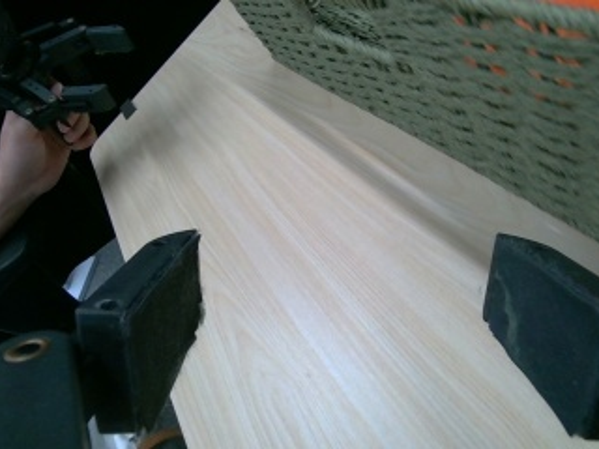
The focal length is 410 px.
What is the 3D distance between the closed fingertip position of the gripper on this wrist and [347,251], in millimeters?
149

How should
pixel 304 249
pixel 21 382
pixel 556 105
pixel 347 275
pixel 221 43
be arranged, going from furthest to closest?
1. pixel 221 43
2. pixel 304 249
3. pixel 347 275
4. pixel 556 105
5. pixel 21 382

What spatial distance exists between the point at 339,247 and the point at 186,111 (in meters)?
0.305

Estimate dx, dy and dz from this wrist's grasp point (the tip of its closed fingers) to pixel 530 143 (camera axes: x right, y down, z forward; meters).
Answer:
(0.085, -0.040, 0.053)

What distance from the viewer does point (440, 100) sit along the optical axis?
198mm

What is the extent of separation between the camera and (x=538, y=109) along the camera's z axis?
14.4 cm

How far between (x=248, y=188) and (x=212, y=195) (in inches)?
1.71

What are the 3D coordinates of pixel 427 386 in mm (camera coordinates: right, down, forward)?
(63, 79, 197)

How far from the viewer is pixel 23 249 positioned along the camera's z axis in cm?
46.1

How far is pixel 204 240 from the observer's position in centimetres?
34.7

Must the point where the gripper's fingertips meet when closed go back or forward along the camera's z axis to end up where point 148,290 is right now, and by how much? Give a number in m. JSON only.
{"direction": "back", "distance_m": 0.041}

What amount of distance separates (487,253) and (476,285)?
1.8 centimetres

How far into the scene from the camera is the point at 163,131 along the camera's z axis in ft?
1.601

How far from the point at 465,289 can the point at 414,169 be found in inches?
3.39

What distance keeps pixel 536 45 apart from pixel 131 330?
13.4 cm

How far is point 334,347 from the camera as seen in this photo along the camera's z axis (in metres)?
0.235

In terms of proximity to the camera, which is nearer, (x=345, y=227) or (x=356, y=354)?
(x=356, y=354)

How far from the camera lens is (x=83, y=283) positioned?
189.4 cm

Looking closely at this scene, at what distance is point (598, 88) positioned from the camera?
0.116 meters

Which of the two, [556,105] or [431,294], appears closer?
[556,105]

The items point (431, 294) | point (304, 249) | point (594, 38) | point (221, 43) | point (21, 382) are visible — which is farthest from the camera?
point (221, 43)

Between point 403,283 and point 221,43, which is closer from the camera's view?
point 403,283

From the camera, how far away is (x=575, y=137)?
5.51 inches

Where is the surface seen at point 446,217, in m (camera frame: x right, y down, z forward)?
(0.084, -0.004, 0.231)

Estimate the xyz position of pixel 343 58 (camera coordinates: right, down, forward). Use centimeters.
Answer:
(2.8, -10.7, 26.1)

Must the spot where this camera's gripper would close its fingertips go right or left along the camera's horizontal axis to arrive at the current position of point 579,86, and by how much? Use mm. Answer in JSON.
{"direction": "right", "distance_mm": 74}

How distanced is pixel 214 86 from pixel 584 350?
46.2 centimetres
